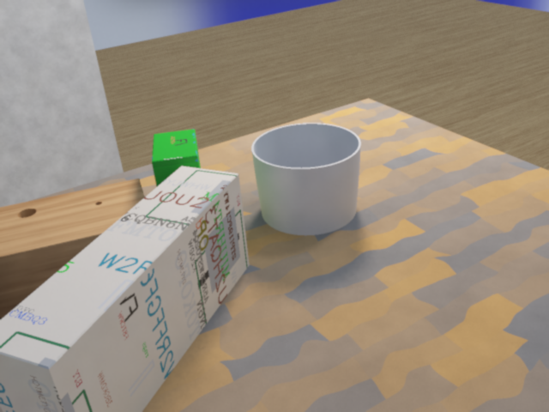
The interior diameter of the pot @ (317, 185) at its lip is 10.1cm.
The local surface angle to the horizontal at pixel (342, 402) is 0°.
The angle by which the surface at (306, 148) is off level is 87°.
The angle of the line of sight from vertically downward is 60°.
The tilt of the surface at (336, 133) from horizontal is 89°.
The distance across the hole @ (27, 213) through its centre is 1.5cm.
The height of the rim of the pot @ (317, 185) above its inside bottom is 6.7cm.
